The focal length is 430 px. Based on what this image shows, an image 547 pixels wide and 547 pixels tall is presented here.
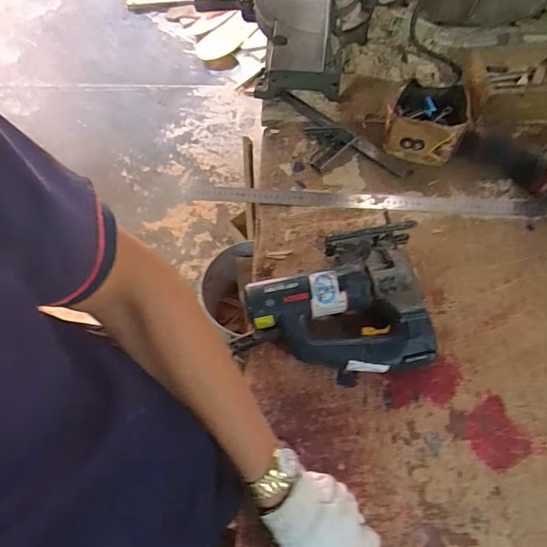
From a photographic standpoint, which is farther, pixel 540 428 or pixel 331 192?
pixel 331 192

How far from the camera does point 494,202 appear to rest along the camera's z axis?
2.284ft

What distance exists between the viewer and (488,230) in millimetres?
676

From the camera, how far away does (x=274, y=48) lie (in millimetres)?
798

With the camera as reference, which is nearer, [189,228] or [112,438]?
[112,438]

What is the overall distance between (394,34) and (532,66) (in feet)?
0.816

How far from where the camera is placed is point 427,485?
1.711ft

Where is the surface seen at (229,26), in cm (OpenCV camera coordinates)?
(-16.9, -95.6, 171.2)

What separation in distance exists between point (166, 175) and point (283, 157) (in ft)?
3.239

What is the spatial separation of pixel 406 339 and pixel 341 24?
58.3 cm

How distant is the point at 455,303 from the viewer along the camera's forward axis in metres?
0.625

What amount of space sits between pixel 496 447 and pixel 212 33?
179.7 centimetres

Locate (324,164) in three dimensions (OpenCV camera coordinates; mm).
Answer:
(85, -181, 732)

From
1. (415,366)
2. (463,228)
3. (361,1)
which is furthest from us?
(361,1)

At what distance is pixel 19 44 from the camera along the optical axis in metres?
1.962

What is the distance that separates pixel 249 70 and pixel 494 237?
1.386 meters

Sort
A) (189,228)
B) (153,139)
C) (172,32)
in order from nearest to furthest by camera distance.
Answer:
1. (189,228)
2. (153,139)
3. (172,32)

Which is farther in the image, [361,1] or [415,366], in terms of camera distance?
[361,1]

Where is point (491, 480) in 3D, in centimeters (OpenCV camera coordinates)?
(26.4, 25.1, 52.0)

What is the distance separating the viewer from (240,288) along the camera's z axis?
1.270 meters

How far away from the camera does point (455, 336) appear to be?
599 millimetres

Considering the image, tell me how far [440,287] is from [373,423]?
22.4 cm

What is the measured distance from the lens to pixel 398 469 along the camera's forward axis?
1.743ft
